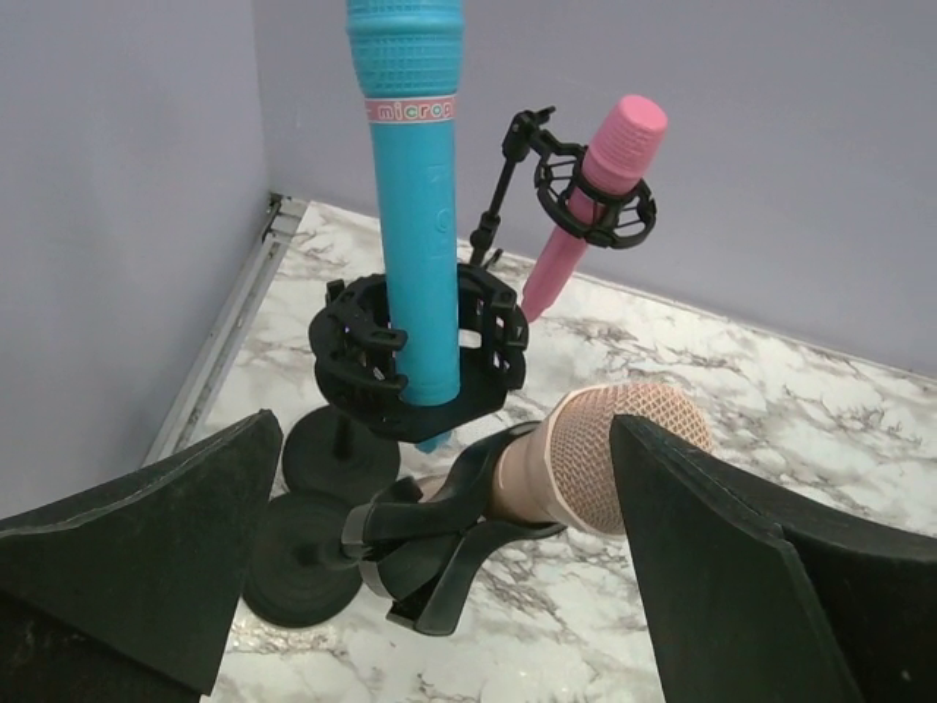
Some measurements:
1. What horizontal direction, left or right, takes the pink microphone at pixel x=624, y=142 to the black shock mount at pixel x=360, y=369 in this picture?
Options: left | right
left
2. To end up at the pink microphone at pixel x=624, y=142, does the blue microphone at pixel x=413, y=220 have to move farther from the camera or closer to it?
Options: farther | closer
farther
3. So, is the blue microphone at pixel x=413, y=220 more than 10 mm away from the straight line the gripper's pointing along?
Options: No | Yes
Yes
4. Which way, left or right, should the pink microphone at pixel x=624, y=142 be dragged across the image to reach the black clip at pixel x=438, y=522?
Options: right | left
left
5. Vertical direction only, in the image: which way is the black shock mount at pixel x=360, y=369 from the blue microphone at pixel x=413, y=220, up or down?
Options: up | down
down
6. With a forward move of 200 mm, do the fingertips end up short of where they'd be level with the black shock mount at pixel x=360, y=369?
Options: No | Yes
No
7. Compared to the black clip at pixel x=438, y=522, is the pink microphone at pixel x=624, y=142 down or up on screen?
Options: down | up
up
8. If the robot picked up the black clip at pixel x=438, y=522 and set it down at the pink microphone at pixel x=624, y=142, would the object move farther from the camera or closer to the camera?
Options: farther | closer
farther
